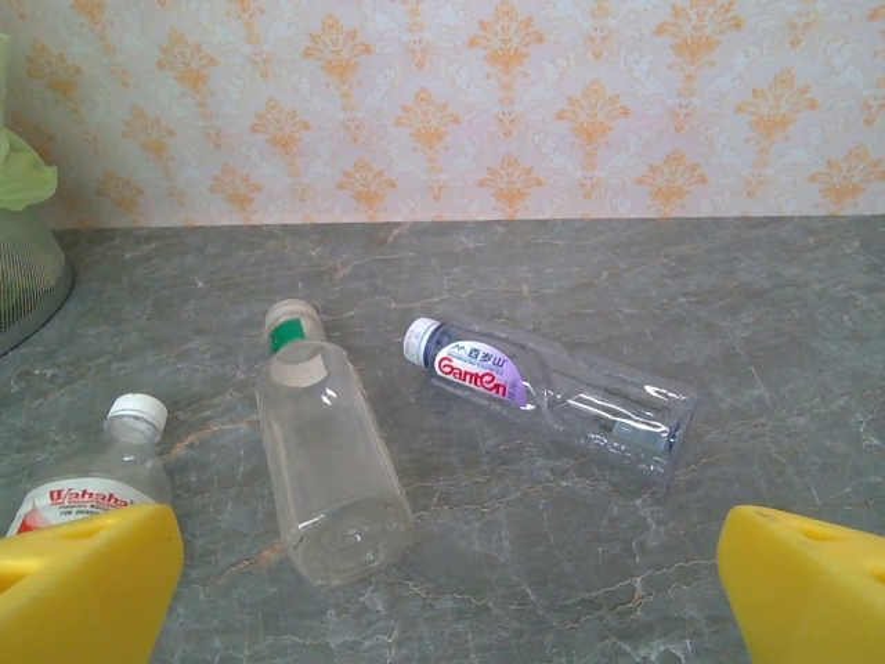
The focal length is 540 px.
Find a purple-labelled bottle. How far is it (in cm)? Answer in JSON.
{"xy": [622, 414], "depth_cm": 29.1}
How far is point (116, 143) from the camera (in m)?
0.55
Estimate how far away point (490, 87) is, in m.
0.45
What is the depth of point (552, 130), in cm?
46.8
